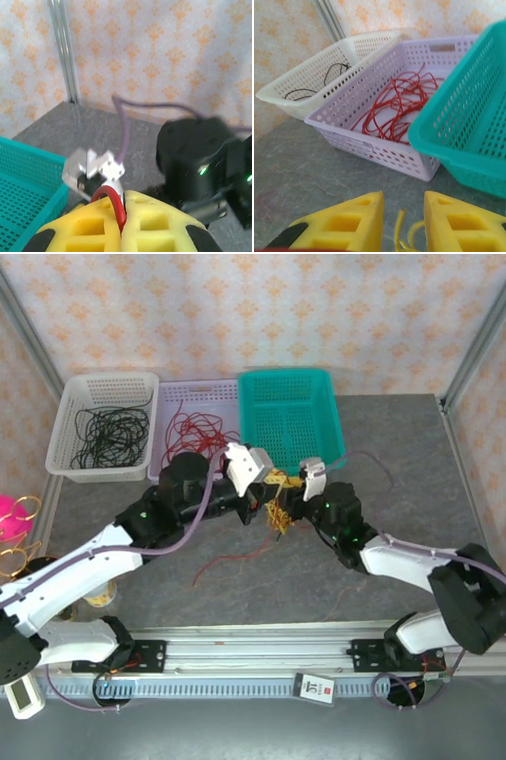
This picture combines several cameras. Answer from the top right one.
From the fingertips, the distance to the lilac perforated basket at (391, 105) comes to 14.5 inches.
